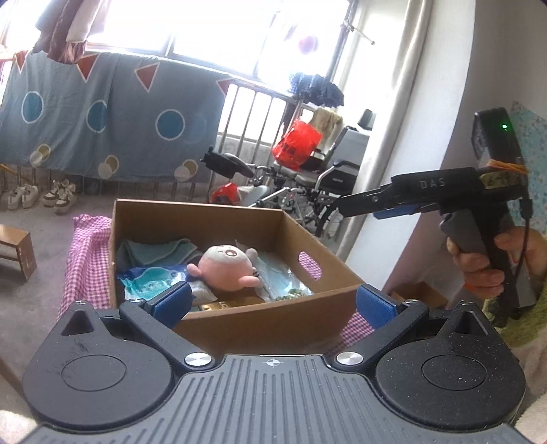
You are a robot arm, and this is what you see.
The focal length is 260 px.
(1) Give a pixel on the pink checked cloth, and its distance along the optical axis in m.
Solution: 85,260, 0.347 m
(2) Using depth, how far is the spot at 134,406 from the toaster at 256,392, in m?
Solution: no toaster in view
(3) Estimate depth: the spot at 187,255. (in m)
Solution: 0.449
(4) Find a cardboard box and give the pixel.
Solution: 260,319
